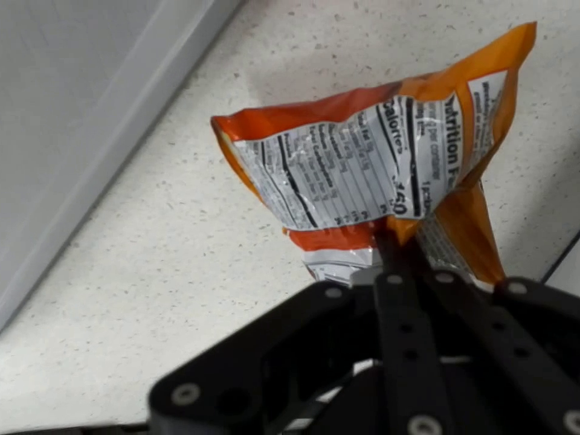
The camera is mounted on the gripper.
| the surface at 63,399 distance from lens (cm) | 37.7 |
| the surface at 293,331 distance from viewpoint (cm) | 10.2 |
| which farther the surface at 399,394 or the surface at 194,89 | surface at 194,89 |
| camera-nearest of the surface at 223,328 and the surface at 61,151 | surface at 61,151 |
